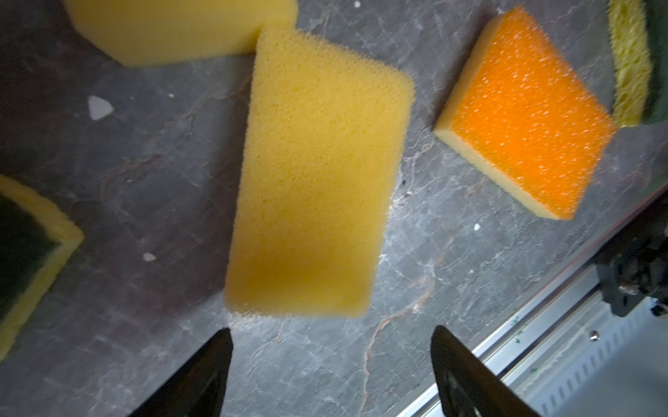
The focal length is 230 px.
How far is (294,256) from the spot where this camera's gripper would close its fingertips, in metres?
0.035

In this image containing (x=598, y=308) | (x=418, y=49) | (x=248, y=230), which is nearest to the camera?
(x=248, y=230)

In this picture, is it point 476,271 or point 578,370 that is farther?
point 578,370

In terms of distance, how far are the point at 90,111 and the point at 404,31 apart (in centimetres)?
15.2

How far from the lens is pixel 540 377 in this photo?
0.685 feet

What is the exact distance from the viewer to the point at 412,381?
171 mm

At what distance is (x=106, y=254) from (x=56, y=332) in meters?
0.040

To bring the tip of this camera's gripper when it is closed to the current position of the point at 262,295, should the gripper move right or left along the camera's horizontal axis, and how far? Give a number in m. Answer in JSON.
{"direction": "left", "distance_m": 0.030}

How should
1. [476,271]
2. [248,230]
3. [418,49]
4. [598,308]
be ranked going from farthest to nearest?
[598,308] > [476,271] > [418,49] > [248,230]

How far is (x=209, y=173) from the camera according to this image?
11.3 centimetres

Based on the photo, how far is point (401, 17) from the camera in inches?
4.99

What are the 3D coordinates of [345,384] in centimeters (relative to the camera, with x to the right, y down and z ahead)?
(0.9, 11.0, 15.5)

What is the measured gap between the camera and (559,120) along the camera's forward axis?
0.142 m

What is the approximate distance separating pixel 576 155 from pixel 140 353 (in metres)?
0.275

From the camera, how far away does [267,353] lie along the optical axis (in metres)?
0.136

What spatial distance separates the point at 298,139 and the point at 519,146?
0.428ft

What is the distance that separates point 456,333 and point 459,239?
69 mm

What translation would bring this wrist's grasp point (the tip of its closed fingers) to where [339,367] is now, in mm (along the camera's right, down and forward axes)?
(5, 47, 56)

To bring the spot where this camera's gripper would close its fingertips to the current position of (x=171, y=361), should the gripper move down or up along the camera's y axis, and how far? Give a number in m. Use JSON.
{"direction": "down", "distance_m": 0.025}

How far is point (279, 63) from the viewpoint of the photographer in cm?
9.0

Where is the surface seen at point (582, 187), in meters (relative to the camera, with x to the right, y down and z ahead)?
(0.169, -0.012, 0.158)

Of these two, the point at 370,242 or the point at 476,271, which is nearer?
the point at 370,242

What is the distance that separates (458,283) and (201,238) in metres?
0.168

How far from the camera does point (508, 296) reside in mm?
185

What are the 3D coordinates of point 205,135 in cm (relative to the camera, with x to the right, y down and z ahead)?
(-5.9, -3.1, 11.0)

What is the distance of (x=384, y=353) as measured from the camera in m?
0.160

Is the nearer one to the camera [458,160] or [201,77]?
[201,77]
